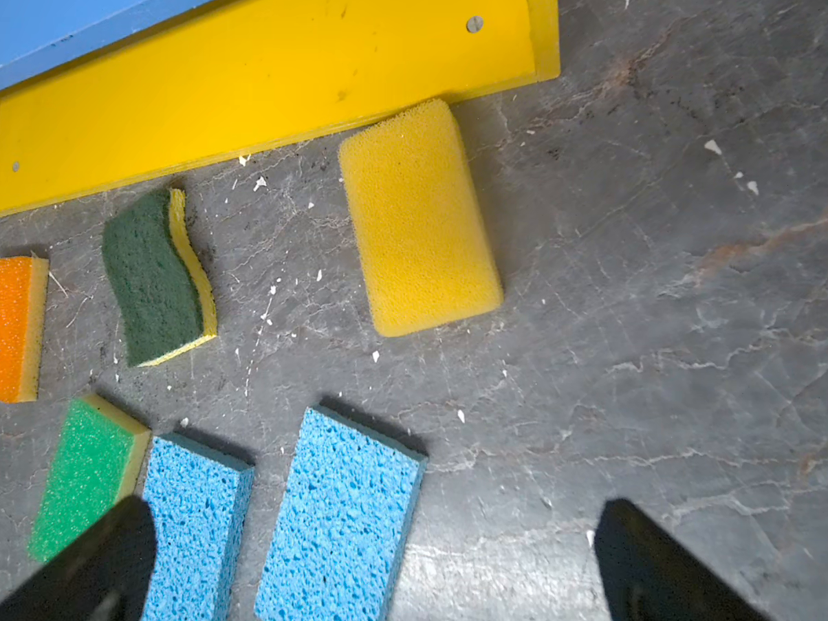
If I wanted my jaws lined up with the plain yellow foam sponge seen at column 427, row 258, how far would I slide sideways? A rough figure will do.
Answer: It's 0.02 meters to the right.
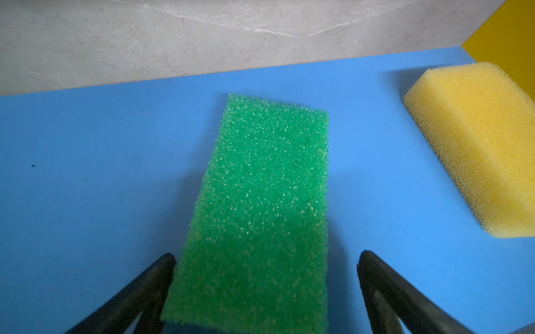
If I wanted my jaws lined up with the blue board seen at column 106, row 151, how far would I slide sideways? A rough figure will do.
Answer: It's 0.10 meters to the left.
